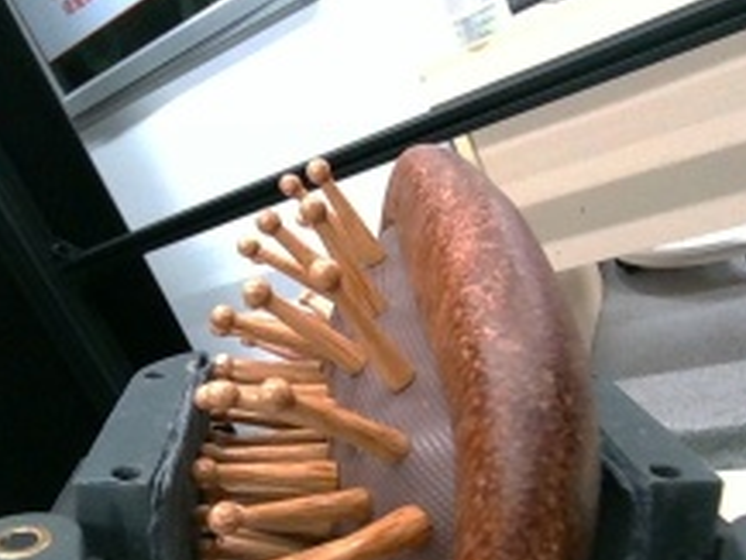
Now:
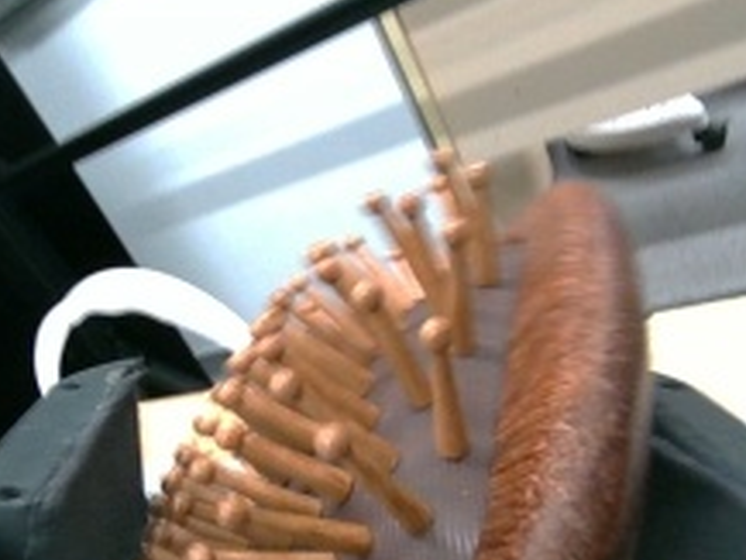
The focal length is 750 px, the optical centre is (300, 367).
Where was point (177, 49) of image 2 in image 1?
[249, 151]
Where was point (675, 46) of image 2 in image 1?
[744, 176]
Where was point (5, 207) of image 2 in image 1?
[70, 291]
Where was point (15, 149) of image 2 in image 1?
[87, 237]
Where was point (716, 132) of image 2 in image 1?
out of view
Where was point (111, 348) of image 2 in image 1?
hidden
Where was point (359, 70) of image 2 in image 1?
hidden
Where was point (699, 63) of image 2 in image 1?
out of view
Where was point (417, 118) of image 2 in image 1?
hidden
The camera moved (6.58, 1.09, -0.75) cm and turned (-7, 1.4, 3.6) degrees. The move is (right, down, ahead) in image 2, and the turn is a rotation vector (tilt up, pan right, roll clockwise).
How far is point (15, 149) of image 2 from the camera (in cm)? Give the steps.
Match in image 1: (87, 237)
Lens distortion: small
With the camera's turn undone = (87, 237) rotated by (7, -1.4, -3.6) degrees = (50, 154)
Parallax in x = 50 − 15 = 35 px
Pixels from centre = 50 − 300 = -250 px
Depth = (focal length × move right − pixels from centre × move ahead) / parallax = (750 × 6.58 − (-250) × (-0.75)) / 35 = (4935 − 187.5) / 35 = 4747.5 / 35 = 135.6 cm
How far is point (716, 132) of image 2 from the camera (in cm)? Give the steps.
Match in image 1: out of view, so can't triangulate
Depth by eye ≈ 158.0 cm
